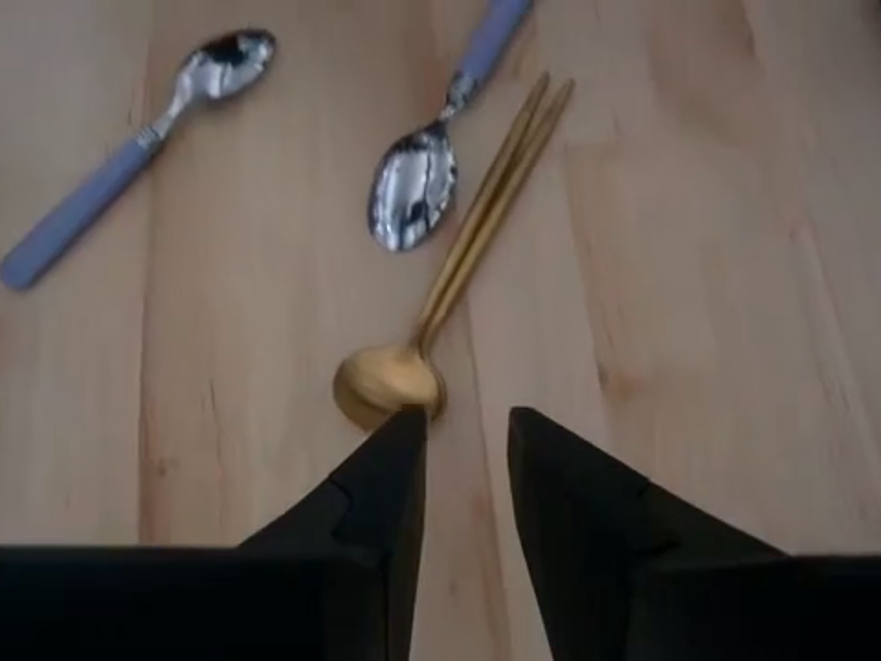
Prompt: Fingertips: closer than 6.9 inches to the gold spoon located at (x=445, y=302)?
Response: Yes.

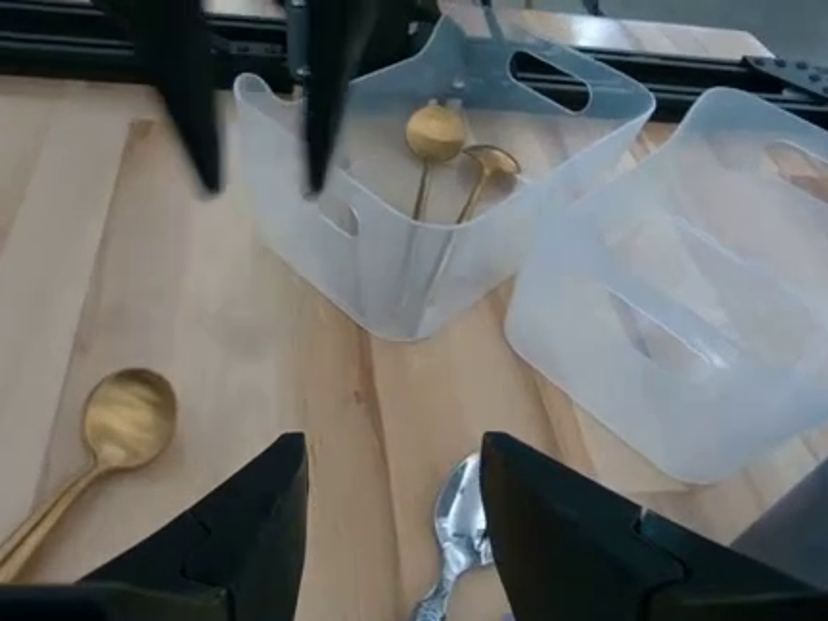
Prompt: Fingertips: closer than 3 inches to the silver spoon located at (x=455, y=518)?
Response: No.

